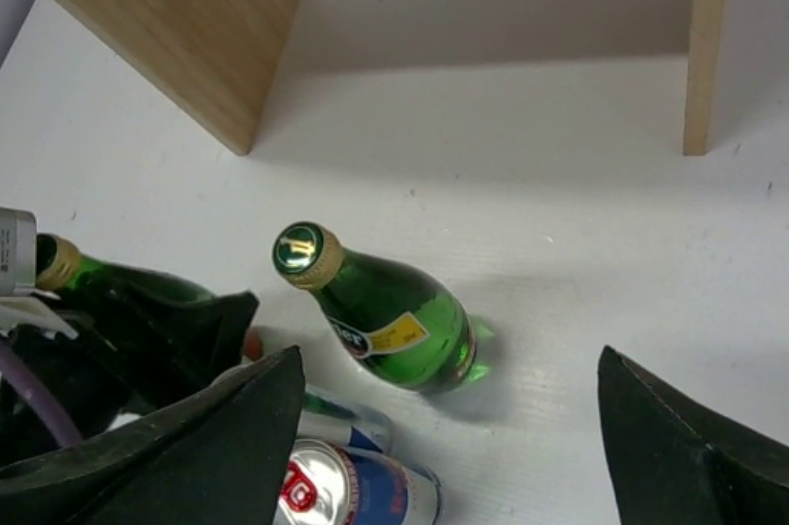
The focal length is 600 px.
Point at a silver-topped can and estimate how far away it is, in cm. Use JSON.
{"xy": [350, 499], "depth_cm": 27.2}
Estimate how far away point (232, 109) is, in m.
0.518
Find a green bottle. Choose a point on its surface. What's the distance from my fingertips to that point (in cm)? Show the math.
Where the fingertips would meet: pixel (447, 365), depth ≈ 14.9 cm
Green bottle: pixel (392, 316), depth ≈ 30.3 cm
Ahead = object depth - fingertip depth = 30.3 - 14.9 = 15.4 cm
Right of the fingertips ≈ -3.3 cm
Down from the fingertips ≈ -0.6 cm
Total distance = sqrt(ahead^2 + right^2 + down^2) = sqrt(15.4^2 + (-3.3)^2 + (-0.6)^2) = 15.8 cm
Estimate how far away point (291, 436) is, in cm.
14.2
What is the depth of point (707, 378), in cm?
36.6
